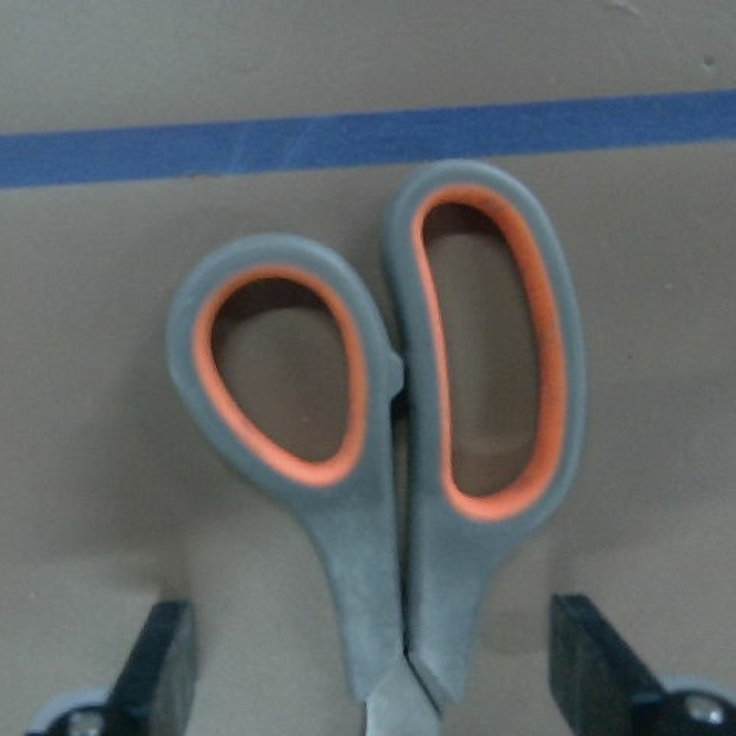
Prompt: Which side of the fingers is the scissors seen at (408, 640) on, and how far over? (Unit: cm)
Response: Lining my fingers up with the scissors takes a sideways move of 0.8 centimetres right.

Prompt: In tool terms, how much left/right and up/down until the tool tip points at the handle seen at (462, 535)? (Unit: cm)
Response: To aim the arm at the handle seen at (462, 535), jog it 1.8 centimetres right and 2.7 centimetres up.

Prompt: If I'm looking through this camera, how far away is the handle seen at (462, 535)? (Unit: cm)
Response: From where the picture was taken, the handle seen at (462, 535) is about 14.2 centimetres away.

